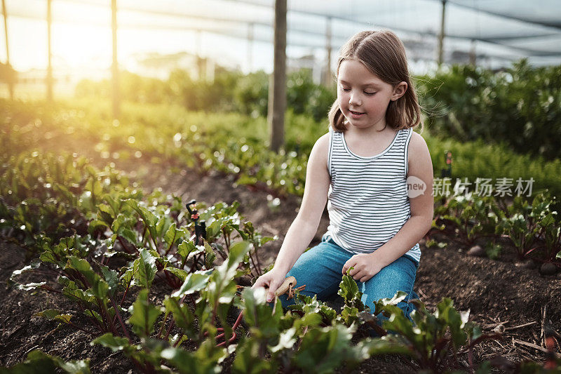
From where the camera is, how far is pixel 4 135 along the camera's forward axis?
4758 millimetres

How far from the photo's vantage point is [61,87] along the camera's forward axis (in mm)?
19922

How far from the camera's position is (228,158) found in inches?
171

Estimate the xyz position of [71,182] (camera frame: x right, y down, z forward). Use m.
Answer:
(-1.43, -0.03, 3.02)

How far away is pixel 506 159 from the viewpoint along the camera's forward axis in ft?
12.5

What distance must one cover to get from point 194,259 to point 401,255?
88 centimetres

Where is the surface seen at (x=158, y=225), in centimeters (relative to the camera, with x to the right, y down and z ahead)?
(-54, 17, 193)

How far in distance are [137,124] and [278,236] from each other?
14.7 feet

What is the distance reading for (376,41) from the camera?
1.67 m

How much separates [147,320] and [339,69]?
118cm

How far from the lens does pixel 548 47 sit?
611 inches

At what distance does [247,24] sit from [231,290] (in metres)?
15.5

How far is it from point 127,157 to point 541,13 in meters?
9.66

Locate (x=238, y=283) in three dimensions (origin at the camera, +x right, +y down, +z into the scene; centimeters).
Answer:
(-19, 44, 202)

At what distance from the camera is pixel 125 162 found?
5.12 m

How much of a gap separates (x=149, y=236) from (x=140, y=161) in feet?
10.8

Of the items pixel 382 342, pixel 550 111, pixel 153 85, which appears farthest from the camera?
pixel 153 85

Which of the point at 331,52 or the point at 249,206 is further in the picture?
the point at 331,52

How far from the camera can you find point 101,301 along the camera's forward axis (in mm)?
1469

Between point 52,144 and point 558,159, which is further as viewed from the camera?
point 52,144

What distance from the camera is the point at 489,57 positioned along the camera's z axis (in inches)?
789

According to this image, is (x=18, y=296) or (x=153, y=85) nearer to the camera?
(x=18, y=296)

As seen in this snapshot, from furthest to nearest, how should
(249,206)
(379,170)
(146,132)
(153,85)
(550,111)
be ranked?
(153,85) → (146,132) → (550,111) → (249,206) → (379,170)
